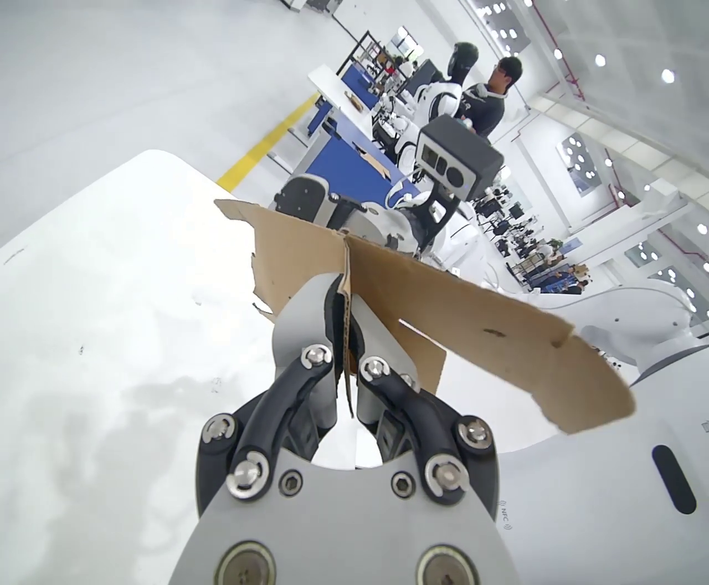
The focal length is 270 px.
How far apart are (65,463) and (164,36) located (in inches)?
122.24

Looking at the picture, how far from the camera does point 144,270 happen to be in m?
0.393

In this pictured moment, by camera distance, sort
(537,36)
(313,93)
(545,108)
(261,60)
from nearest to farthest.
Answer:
(261,60)
(313,93)
(537,36)
(545,108)

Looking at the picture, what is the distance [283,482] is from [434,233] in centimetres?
28.0

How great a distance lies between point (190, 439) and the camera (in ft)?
1.087

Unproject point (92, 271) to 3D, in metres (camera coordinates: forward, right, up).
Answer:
(0.343, -0.346, 0.038)

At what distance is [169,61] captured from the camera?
183.6 cm

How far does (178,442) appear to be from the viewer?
1.054 ft

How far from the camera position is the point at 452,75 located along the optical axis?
1.811m

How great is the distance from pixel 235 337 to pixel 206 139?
6.042 ft

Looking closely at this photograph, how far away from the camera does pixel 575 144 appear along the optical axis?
18.032 feet

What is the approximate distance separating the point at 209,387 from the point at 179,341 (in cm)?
8.0

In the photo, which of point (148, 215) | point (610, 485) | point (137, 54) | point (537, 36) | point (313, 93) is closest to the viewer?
point (610, 485)

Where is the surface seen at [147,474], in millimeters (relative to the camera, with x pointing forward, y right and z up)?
(285, -227, -200)

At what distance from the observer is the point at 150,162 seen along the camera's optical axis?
491 mm

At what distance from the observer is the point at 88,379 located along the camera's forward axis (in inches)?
11.40

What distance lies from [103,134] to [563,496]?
6.763ft

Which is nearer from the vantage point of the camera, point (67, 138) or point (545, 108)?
point (67, 138)

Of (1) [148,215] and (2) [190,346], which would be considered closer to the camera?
(2) [190,346]

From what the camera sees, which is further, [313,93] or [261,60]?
[313,93]

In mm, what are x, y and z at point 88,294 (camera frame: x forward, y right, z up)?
(328, -336, 6)

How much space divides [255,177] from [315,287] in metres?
2.025

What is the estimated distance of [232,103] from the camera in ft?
6.939
